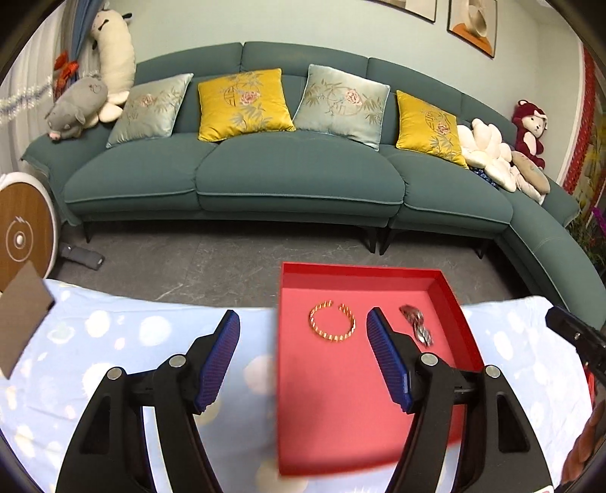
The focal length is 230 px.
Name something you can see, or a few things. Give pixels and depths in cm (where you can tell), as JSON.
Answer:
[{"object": "red tray", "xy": [360, 269], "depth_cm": 30.3}, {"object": "gold chain bracelet", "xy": [331, 338]}, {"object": "brown card", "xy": [23, 315]}, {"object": "green sofa", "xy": [295, 171], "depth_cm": 69.6}, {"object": "light blue patterned cloth", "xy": [114, 341], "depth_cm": 21.3}, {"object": "silver watch", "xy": [417, 326], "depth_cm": 28.4}]

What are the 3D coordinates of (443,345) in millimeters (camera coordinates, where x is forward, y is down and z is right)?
(269, 125, 194)

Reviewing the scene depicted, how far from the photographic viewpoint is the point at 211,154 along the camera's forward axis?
72.8 cm

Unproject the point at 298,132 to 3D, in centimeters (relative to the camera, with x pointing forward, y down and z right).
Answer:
(93.1, -53.6, -2.5)

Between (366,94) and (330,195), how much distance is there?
627 mm

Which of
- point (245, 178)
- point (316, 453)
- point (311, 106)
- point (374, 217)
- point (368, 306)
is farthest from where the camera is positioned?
point (311, 106)

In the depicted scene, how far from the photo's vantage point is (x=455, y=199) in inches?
29.92

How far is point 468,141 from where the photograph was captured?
3.316ft

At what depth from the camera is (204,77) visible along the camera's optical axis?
896 millimetres

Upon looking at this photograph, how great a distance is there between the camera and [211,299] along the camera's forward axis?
74.7 centimetres

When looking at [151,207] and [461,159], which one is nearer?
[151,207]

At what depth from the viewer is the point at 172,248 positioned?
0.891 m

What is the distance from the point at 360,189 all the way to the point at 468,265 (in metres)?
0.797

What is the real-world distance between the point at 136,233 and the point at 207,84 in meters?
0.810

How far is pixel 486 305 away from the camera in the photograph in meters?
0.330

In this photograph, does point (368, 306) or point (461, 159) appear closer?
point (368, 306)

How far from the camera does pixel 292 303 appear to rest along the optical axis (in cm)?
30.1

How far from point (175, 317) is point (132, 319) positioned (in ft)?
0.219
